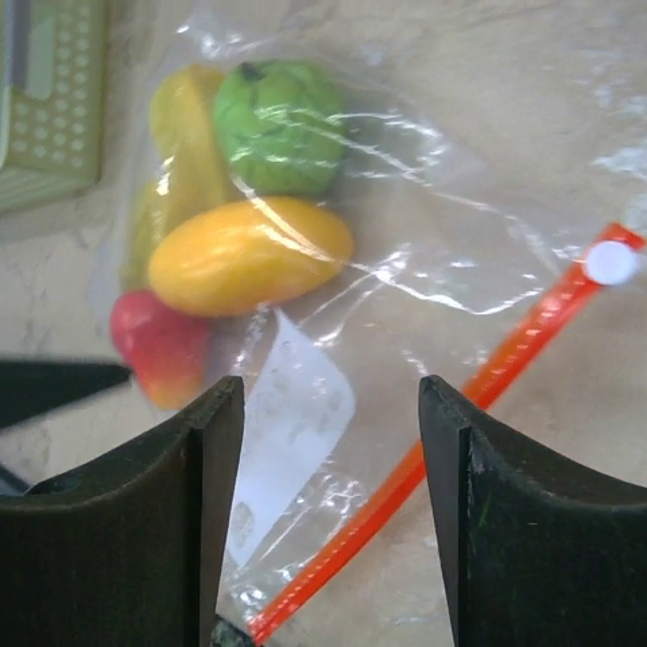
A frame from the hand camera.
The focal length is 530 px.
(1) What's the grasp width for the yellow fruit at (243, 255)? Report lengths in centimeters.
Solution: 5.5
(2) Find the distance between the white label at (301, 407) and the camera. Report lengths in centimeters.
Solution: 25.4
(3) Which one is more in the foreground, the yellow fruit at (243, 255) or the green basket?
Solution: yellow fruit
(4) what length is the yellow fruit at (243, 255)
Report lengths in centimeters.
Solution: 11.9
